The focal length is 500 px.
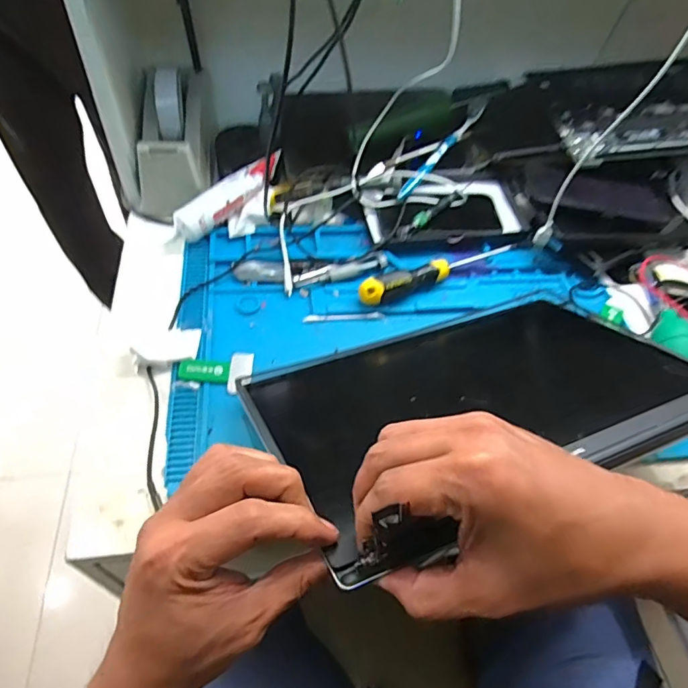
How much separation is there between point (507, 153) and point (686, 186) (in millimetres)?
246

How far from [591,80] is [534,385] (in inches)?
17.44

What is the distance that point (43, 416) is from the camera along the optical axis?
1.368 meters

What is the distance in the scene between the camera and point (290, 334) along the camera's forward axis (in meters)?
0.508

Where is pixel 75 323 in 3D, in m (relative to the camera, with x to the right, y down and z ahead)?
(-0.839, -0.064, 1.559)

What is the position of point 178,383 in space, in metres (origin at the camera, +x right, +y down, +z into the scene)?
(-0.152, 0.036, 0.458)

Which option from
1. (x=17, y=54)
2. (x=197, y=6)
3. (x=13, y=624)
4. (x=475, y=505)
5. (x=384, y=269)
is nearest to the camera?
(x=475, y=505)

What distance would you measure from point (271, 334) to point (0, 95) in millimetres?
857

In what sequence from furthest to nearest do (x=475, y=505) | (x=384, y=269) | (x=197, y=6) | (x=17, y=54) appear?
(x=17, y=54), (x=197, y=6), (x=384, y=269), (x=475, y=505)

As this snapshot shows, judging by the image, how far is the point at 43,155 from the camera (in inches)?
41.02

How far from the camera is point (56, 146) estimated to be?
1.040 meters

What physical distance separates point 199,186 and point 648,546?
54.5cm

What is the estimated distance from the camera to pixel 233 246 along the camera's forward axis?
1.879 feet

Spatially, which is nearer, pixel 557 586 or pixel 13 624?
pixel 557 586

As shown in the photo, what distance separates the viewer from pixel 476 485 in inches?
8.38

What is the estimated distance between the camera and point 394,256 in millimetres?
570

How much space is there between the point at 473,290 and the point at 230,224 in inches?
11.41

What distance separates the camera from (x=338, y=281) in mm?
545

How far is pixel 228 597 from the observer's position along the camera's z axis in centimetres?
25.7

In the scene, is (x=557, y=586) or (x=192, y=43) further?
(x=192, y=43)

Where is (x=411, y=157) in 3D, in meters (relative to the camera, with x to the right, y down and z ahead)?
(0.085, -0.235, 0.627)

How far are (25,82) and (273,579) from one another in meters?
1.076

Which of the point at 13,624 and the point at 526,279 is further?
the point at 13,624
